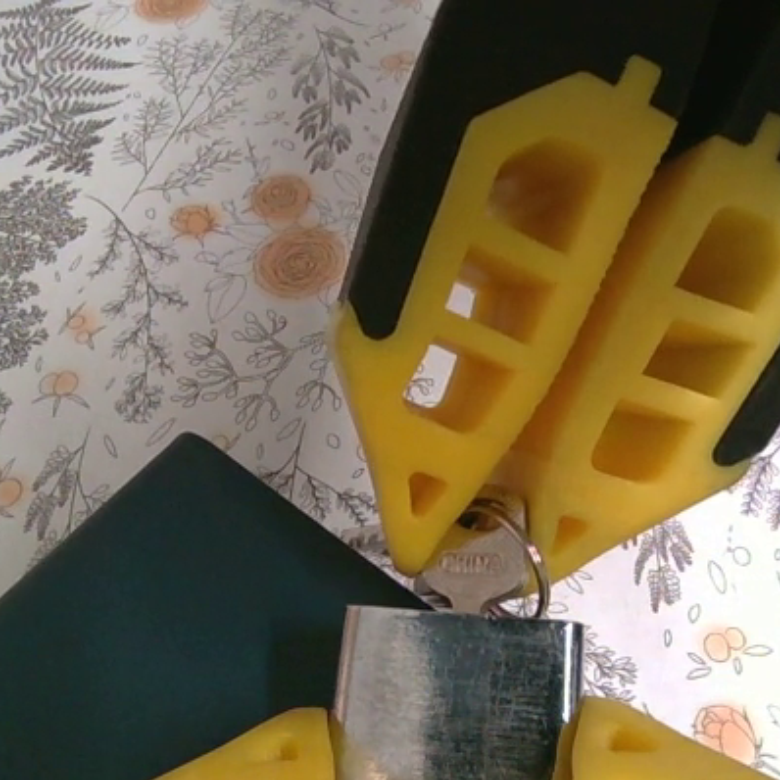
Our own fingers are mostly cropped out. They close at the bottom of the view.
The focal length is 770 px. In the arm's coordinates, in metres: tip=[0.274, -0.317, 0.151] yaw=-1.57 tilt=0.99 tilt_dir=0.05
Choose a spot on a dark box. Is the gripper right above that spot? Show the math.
Dark box: at (98, 628)
Where the gripper would land: (450, 750)
Error right in the picture ≈ -0.051 m
Error up in the picture ≈ 0.019 m
Picture right, in the arm's axes = (cos(yaw), sin(yaw)) = (cos(-1.57), sin(-1.57)) = (0.001, -1.000)
Picture up, in the arm's axes = (-sin(yaw), cos(yaw)) = (1.000, 0.001)
Move = error right × picture right + error up × picture up = -0.051 × (0.001, -1.000) + 0.019 × (1.000, 0.001) = (0.019, 0.051) m
Goal = tip + move = (0.274, -0.317) + (0.019, 0.051) = (0.293, -0.266) m
Length of the move = √(0.019² + 0.051²) = 0.054 m
Lined up (within 0.02 m)? 0.054 ≥ 0.02, so no
